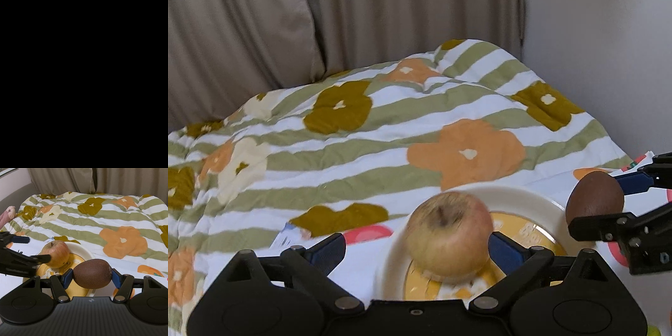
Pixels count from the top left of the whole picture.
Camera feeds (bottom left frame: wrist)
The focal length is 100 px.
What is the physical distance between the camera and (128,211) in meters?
0.602

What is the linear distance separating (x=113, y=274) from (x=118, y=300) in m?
0.068

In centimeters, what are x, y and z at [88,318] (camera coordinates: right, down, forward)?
(0.2, 3.5, 4.1)

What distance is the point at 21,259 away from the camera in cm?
13.4

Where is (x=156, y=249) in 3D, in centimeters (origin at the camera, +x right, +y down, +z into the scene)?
(37.9, -0.7, 40.3)

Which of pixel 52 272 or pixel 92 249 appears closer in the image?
pixel 52 272

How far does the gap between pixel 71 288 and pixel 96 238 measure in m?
0.376

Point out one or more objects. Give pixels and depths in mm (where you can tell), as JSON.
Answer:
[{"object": "plate", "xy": [85, 250], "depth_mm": 235}, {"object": "apple", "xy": [56, 253], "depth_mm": 211}, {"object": "striped flower quilt", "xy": [102, 222], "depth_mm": 628}, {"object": "white fruit-print cloth", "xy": [154, 271], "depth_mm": 210}, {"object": "brown kiwi", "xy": [92, 273], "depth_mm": 120}, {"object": "pink soft toy", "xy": [4, 217]}]

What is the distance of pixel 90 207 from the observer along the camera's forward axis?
0.753 m

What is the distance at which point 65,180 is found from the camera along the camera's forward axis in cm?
101.0

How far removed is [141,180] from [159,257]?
888 mm

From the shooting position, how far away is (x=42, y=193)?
4.428ft

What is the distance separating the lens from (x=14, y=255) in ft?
0.419

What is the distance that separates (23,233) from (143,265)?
99.6 centimetres

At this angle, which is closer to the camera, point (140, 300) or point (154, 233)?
point (140, 300)

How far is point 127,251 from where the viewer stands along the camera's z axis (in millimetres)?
452

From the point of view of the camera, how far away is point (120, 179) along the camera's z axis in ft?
2.576

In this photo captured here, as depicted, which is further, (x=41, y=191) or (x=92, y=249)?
(x=41, y=191)
